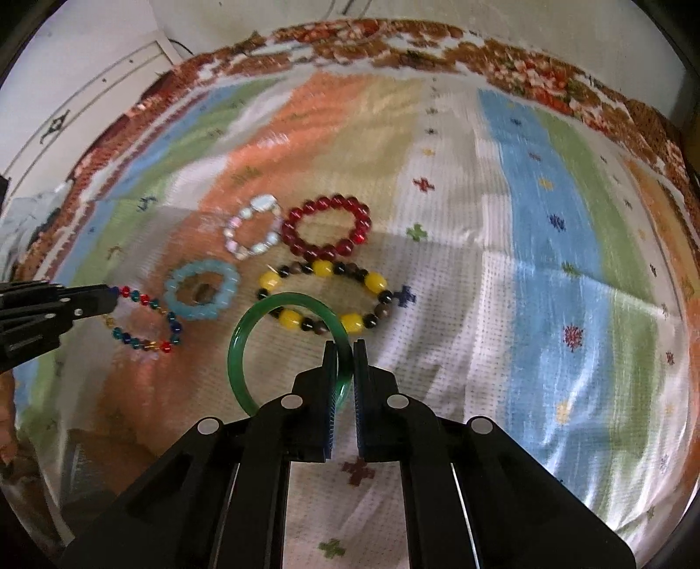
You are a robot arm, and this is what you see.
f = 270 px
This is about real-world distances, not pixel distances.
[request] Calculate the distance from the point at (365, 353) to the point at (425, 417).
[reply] ~4.4 centimetres.
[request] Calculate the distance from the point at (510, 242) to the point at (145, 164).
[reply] ~54.0 centimetres.
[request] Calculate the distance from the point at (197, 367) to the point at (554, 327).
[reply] ~26.7 centimetres.
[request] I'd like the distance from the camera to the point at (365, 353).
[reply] ~10.9 centimetres.
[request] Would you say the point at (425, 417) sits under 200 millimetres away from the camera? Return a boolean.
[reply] True
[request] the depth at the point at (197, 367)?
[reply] ~16.8 centimetres.
